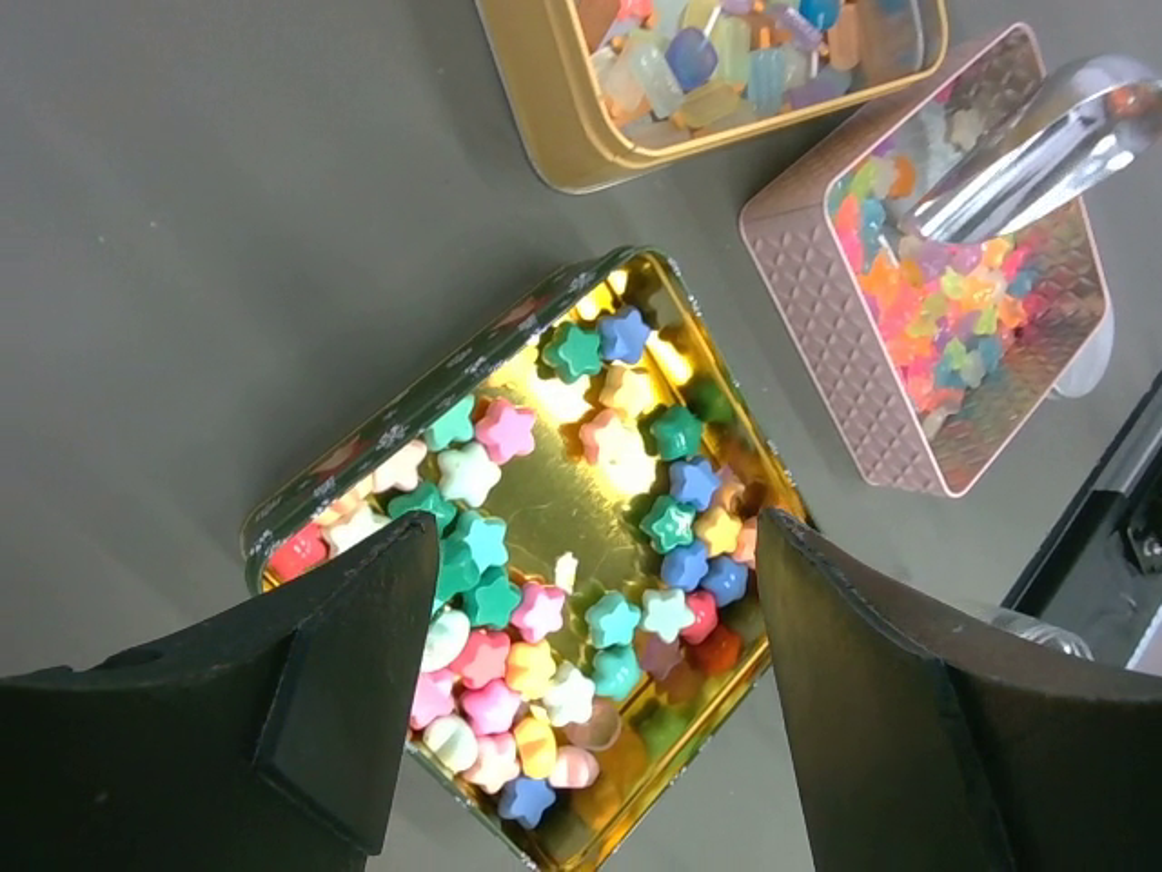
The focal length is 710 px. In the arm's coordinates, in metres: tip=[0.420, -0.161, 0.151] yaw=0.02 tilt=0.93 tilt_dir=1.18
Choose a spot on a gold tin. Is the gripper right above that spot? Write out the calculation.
Gold tin: pixel (578, 153)
Going straight down, the gripper lands at: (444, 480)
Gap right in the picture ≈ 0.043 m
Gap up in the picture ≈ 0.114 m
Picture right, in the arm's axes = (cos(yaw), sin(yaw)) = (cos(0.02), sin(0.02)) = (1.000, 0.020)
Picture up, in the arm's axes = (-sin(yaw), cos(yaw)) = (-0.020, 1.000)
Move = gap right × picture right + gap up × picture up = 0.043 × (1.000, 0.020) + 0.114 × (-0.020, 1.000) = (0.041, 0.115) m
Goal = tip + move = (0.420, -0.161) + (0.041, 0.115) = (0.461, -0.046) m
Distance to move = √(0.041² + 0.115²) = 0.122 m
Lined up (within 0.02 m)? 0.122 ≥ 0.02, so no
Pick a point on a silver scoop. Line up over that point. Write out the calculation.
Silver scoop: pixel (1092, 117)
Going straight down, the gripper lands at: (444, 480)
Gap right in the picture ≈ 0.277 m
Gap up in the picture ≈ 0.152 m
Picture right, in the arm's axes = (cos(yaw), sin(yaw)) = (cos(0.02), sin(0.02)) = (1.000, 0.020)
Picture up, in the arm's axes = (-sin(yaw), cos(yaw)) = (-0.020, 1.000)
Move = gap right × picture right + gap up × picture up = 0.277 × (1.000, 0.020) + 0.152 × (-0.020, 1.000) = (0.274, 0.158) m
Goal = tip + move = (0.420, -0.161) + (0.274, 0.158) = (0.694, -0.003) m
Distance to move = √(0.274² + 0.158²) = 0.316 m
Lined up already (within 0.02 m)? 0.316 ≥ 0.02, so no
